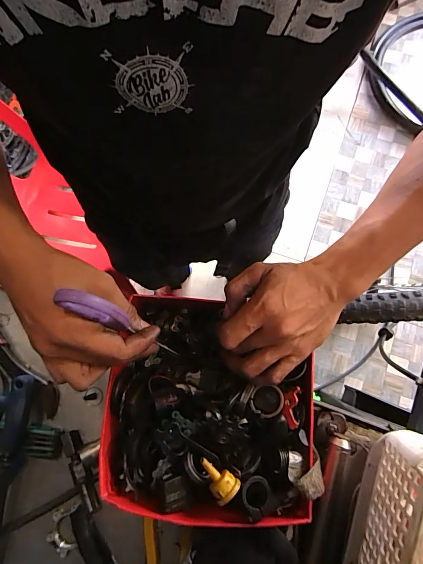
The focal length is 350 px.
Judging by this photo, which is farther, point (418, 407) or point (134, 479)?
point (418, 407)

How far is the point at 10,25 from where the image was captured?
18.2 centimetres

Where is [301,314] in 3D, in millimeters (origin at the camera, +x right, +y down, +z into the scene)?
(83, 30, 319)

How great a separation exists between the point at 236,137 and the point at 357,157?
4.481 ft

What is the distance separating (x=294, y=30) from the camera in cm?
20.1

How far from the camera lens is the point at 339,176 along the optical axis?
1.44 meters

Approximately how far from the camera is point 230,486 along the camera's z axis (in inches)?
12.46

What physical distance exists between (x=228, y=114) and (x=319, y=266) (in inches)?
6.50

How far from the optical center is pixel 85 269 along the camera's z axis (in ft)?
0.96

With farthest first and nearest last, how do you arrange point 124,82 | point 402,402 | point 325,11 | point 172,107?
point 402,402 → point 172,107 → point 124,82 → point 325,11

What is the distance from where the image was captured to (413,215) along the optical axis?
0.32 meters

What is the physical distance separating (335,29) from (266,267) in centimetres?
18.9

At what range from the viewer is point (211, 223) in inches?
17.21

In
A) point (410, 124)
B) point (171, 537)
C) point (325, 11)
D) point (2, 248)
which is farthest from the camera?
point (410, 124)

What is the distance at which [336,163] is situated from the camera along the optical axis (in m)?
1.45

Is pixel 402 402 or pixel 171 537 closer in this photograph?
pixel 171 537

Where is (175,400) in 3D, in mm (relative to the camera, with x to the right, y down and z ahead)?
(-38, 122, 358)

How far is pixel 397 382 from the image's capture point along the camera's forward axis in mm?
1245

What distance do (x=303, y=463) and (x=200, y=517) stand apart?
0.360 ft

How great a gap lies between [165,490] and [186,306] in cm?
19.2

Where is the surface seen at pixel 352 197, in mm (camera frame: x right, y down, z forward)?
(581, -348, 1414)

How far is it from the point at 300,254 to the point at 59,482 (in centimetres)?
114.3

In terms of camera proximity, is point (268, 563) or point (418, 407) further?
point (418, 407)
